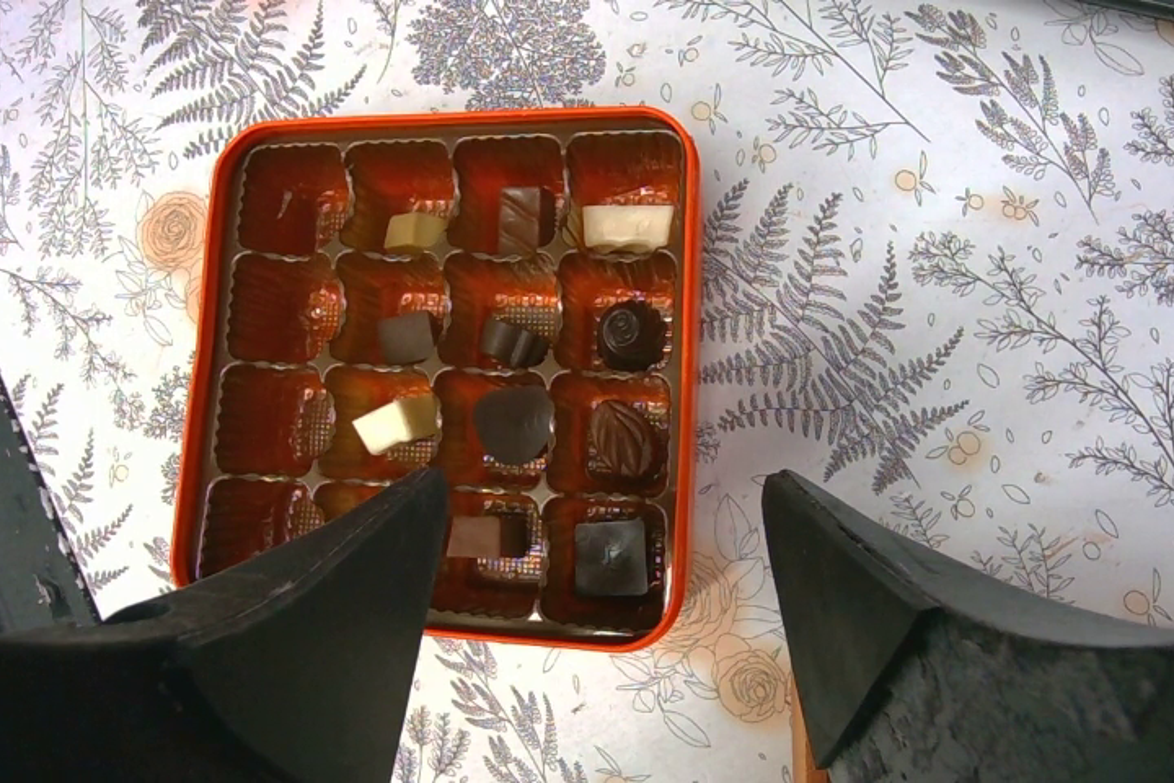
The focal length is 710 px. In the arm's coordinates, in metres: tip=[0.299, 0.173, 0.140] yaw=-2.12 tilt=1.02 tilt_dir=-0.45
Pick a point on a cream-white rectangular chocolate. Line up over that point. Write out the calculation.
Cream-white rectangular chocolate: pixel (400, 423)
Going straight down, the gripper lands at: (650, 491)
Gap right in the picture: about -0.096 m
Gap up in the picture: about 0.027 m
Picture right, in the arm's axes = (cos(yaw), sin(yaw)) = (cos(-2.12), sin(-2.12)) = (-0.522, -0.853)
Picture up, in the arm's axes = (-sin(yaw), cos(yaw)) = (0.853, -0.522)
Move = gap right * picture right + gap up * picture up = -0.096 * (-0.522, -0.853) + 0.027 * (0.853, -0.522) = (0.073, 0.068) m
New position = tip + move = (0.299, 0.173) + (0.073, 0.068) = (0.372, 0.241) m
Length of the move = sqrt(0.073^2 + 0.068^2) = 0.100 m
Already lined up (within 0.02 m)? 0.100 >= 0.02, so no
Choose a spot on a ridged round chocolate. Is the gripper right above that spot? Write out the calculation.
Ridged round chocolate: pixel (511, 408)
Going straight down, the gripper lands at: (650, 491)
Gap right in the picture: about -0.055 m
Gap up in the picture: about 0.032 m
Picture right, in the arm's axes = (cos(yaw), sin(yaw)) = (cos(-2.12), sin(-2.12)) = (-0.522, -0.853)
Picture up, in the arm's axes = (-sin(yaw), cos(yaw)) = (0.853, -0.522)
Move = gap right * picture right + gap up * picture up = -0.055 * (-0.522, -0.853) + 0.032 * (0.853, -0.522) = (0.056, 0.030) m
New position = tip + move = (0.299, 0.173) + (0.056, 0.030) = (0.355, 0.203) m
Length of the move = sqrt(0.056^2 + 0.030^2) = 0.064 m
Lined up (within 0.02 m)? 0.064 >= 0.02, so no
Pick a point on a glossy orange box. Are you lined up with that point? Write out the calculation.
Glossy orange box: pixel (304, 284)
Going straight down, the gripper lands at: (650, 491)
Gap right in the picture: about -0.149 m
Gap up in the picture: about 0.088 m
Picture right, in the arm's axes = (cos(yaw), sin(yaw)) = (cos(-2.12), sin(-2.12)) = (-0.522, -0.853)
Picture up, in the arm's axes = (-sin(yaw), cos(yaw)) = (0.853, -0.522)
Move = gap right * picture right + gap up * picture up = -0.149 * (-0.522, -0.853) + 0.088 * (0.853, -0.522) = (0.153, 0.081) m
New position = tip + move = (0.299, 0.173) + (0.153, 0.081) = (0.452, 0.254) m
Length of the move = sqrt(0.153^2 + 0.081^2) = 0.173 m
Lined up (within 0.02 m)? 0.173 >= 0.02, so no
